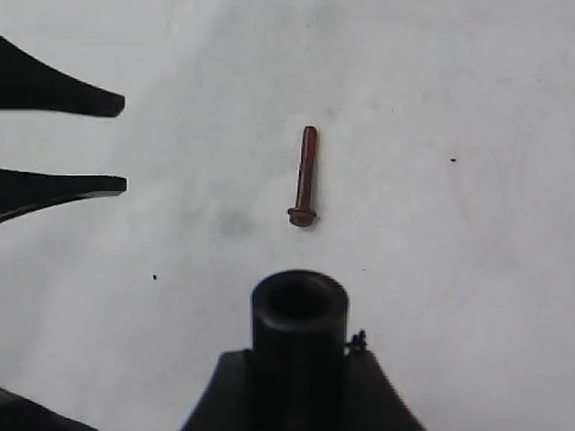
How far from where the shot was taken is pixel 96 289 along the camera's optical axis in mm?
480

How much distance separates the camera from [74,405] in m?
0.463

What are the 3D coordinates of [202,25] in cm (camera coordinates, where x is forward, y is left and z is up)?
(50.0, 7.2, 16.1)

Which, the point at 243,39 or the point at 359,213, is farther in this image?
the point at 243,39

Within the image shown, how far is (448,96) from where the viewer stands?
40.6 cm

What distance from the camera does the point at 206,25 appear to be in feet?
1.635

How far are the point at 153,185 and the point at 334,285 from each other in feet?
1.295

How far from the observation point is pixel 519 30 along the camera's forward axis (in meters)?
0.399

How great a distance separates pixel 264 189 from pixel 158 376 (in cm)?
16.0

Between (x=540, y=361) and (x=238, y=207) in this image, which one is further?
(x=238, y=207)

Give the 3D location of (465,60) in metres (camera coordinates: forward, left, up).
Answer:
(0.408, -0.123, 0.107)

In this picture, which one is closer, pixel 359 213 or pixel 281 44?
pixel 359 213

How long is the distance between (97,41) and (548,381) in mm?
458

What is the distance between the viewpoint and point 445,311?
0.374 metres

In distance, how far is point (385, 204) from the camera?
0.405 m

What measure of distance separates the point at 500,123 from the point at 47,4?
442 millimetres

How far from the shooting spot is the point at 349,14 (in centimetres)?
45.1

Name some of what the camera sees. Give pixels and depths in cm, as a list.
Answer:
- bolt [304, 174]: 42.7 cm
- black sleeve [299, 309]: 11.1 cm
